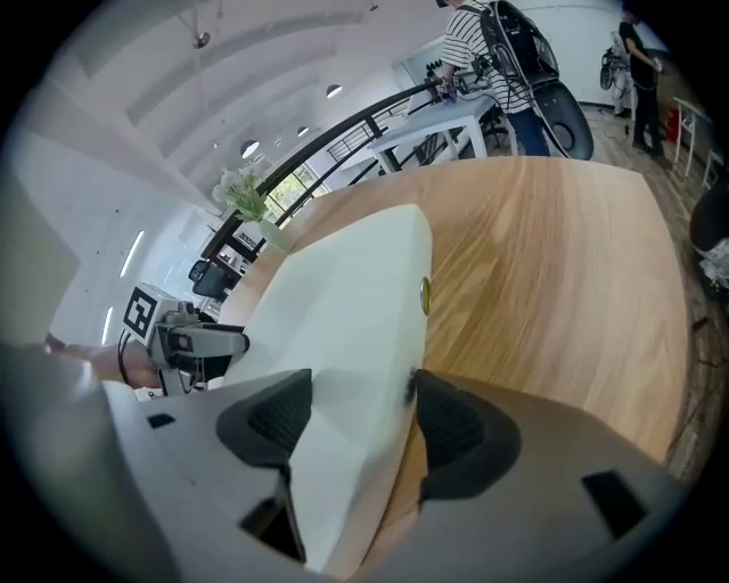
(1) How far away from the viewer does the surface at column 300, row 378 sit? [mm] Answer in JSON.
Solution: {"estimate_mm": 83}
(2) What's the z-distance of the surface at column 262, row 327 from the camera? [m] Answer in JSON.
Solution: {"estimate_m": 0.181}
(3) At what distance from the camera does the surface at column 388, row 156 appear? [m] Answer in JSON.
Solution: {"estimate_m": 1.144}
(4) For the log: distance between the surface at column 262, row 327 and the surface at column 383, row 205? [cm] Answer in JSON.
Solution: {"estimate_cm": 30.2}
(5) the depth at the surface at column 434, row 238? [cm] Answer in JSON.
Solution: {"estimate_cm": 19.6}
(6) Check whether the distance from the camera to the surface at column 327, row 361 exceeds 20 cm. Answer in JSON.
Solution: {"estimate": false}
